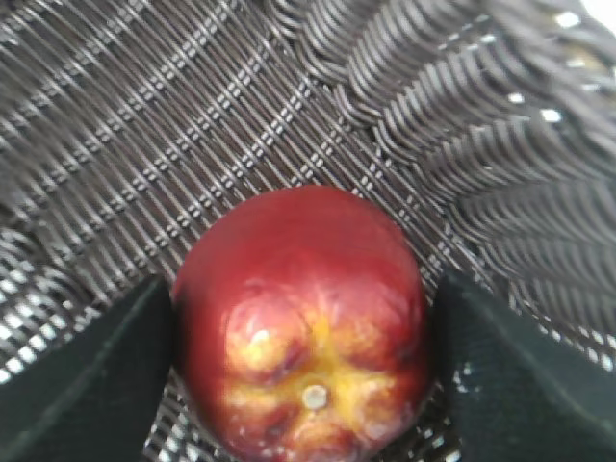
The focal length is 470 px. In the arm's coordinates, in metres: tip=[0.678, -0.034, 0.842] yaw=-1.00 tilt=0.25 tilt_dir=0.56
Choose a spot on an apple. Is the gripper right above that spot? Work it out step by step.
Apple: pixel (302, 331)
Where the gripper would land: (305, 312)
Gap right in the image ≈ -0.001 m
Gap up in the image ≈ 0.006 m, ignoring height (the point only appears below the landing spot because of the viewpoint)
Image right, in the arm's axes = (cos(yaw), sin(yaw)) = (cos(-1.00), sin(-1.00)) = (0.540, -0.841)
Image up, in the arm's axes = (-sin(yaw), cos(yaw)) = (0.841, 0.540)
Move = gap right × image right + gap up × image up = -0.001 × (0.540, -0.841) + 0.006 × (0.841, 0.540) = (0.005, 0.004) m
Goal = tip + move = (0.678, -0.034) + (0.005, 0.004) = (0.683, -0.030) m
Length of the move = √(0.005² + 0.004²) = 0.006 m
Lined up (within 0.02 m)? 0.006 < 0.02, so yes
